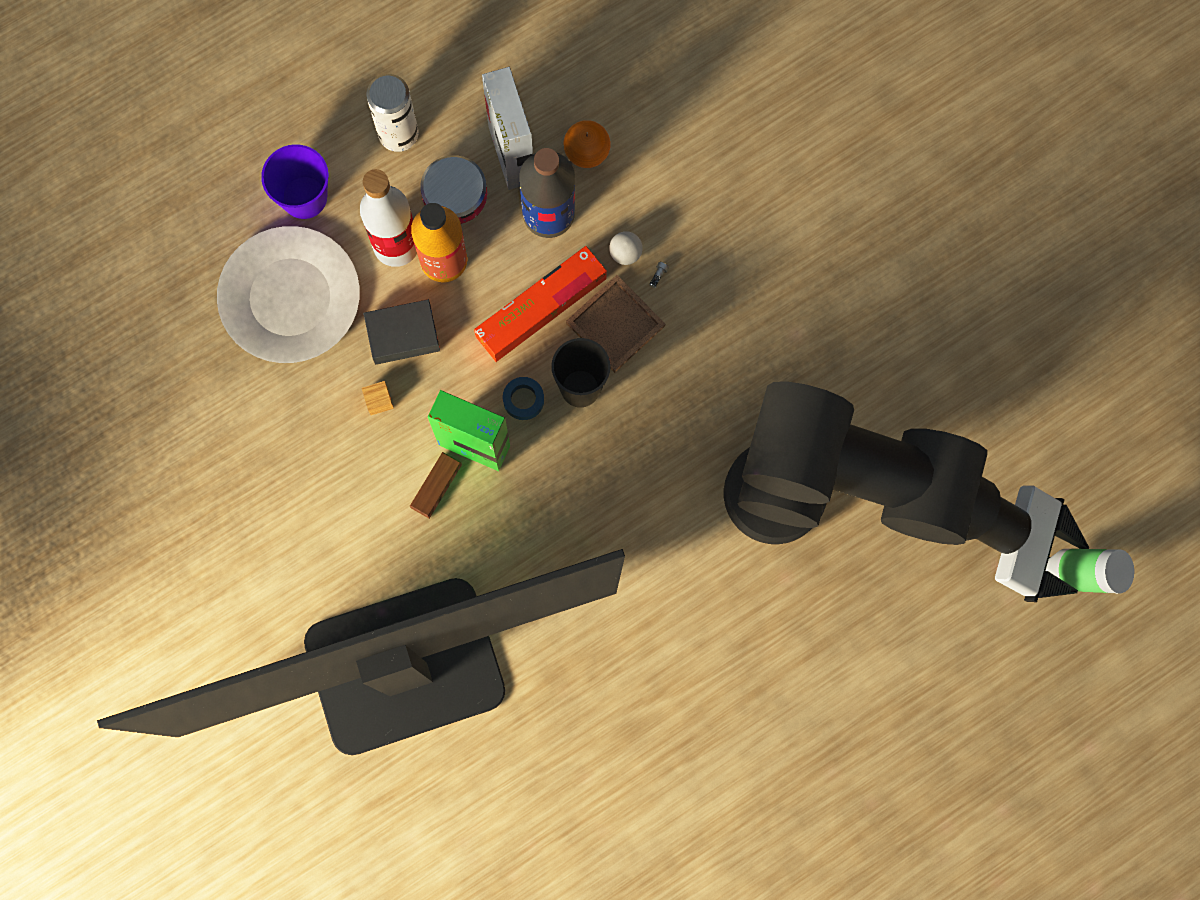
- How far is the cup seen at (296, 180) from where the picture was taken, in cm? Round it.
- 217 centimeters or so.
- How far is the can seen at (392, 112) from where the picture was taken, in cm? Round it.
- 205 centimeters or so.
- How far is pixel (184, 241) from where the picture was taken, in cm? Round it.
- 215 centimeters or so.
- How far is pixel (307, 153) from where the picture was taken, in cm? Round it.
- 211 centimeters or so.
- How far is the bottle seen at (1093, 569) from where the picture was taken, in cm? Round it.
- 196 centimeters or so.
- How far is pixel (1024, 41) from where the picture was taken, in cm? Round it.
- 223 centimeters or so.
- More than 91 centimeters between the camera and pixel (334, 258)? Write 1 for yes and 0 for no.
- 1
- How far away does pixel (493, 67) sit from the point where this was shot, in cm? Round it.
- Looks like 221 centimeters.
